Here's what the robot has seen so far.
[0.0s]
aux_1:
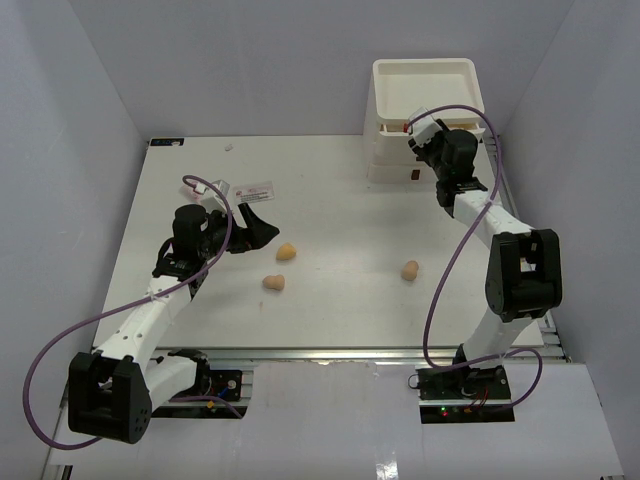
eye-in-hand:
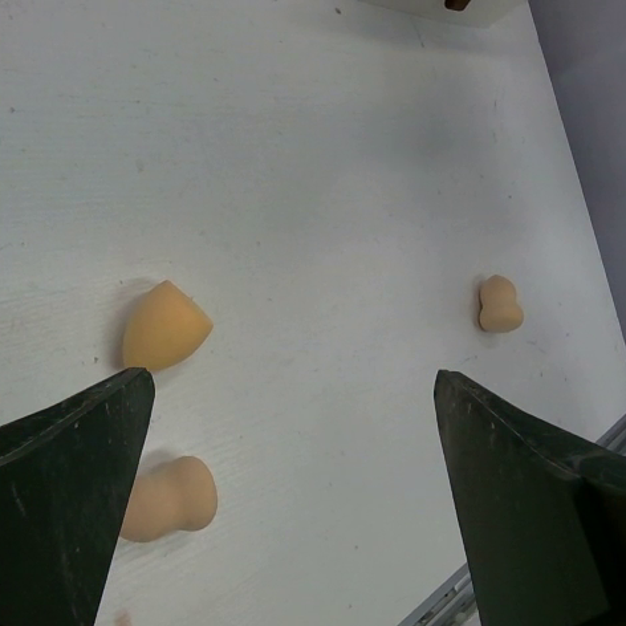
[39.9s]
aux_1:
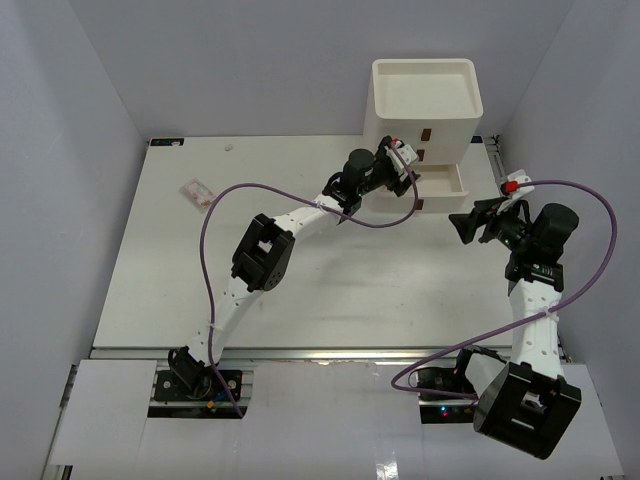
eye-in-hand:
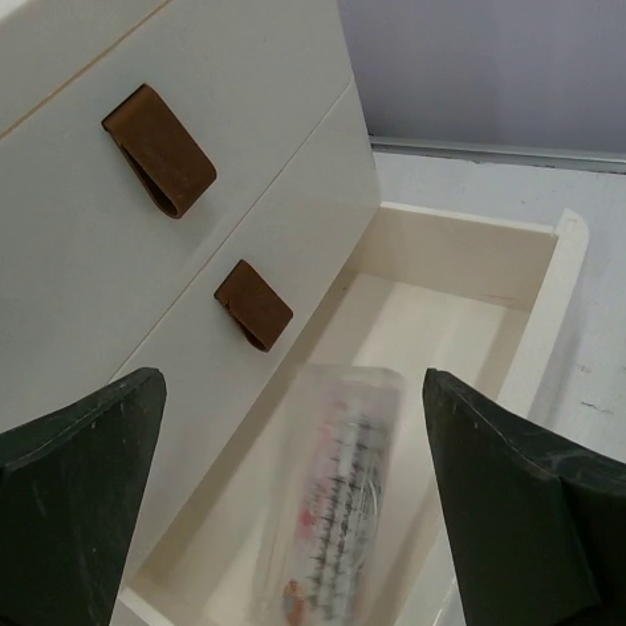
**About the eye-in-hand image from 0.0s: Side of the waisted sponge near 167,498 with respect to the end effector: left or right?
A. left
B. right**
A. left

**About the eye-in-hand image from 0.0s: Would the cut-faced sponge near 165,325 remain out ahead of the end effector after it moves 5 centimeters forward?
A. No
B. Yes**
B. Yes

